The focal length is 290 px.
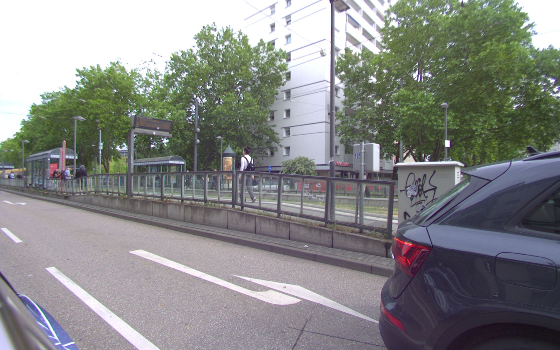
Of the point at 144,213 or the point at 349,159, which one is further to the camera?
the point at 349,159

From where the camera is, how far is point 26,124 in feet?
224

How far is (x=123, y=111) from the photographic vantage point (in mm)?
40894

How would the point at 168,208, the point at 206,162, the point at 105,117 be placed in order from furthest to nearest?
the point at 206,162 > the point at 105,117 > the point at 168,208

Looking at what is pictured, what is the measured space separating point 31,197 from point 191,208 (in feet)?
64.7

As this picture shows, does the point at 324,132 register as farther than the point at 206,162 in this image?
No

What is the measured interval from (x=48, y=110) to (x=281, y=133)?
39004 millimetres

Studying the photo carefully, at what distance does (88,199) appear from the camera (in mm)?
14226

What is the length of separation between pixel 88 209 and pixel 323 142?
30970 millimetres

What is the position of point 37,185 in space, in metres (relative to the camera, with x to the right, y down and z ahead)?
(-19.65, 0.88, 24.01)

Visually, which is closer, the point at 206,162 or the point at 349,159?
the point at 349,159

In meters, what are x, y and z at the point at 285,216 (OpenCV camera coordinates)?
(0.21, 0.87, 6.14)

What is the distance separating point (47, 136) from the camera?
6129 cm

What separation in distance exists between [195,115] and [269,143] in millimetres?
12915

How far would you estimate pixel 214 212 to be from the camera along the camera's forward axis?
755cm

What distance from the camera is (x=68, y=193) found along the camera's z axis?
16.9m

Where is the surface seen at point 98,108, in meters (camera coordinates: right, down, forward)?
(-25.49, -9.09, 41.78)

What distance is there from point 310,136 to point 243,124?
10886mm

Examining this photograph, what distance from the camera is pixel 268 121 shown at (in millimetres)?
46344

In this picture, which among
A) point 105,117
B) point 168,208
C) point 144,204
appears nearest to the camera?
point 168,208

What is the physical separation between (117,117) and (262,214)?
43240mm

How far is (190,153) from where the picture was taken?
152ft

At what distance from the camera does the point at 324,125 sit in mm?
39363
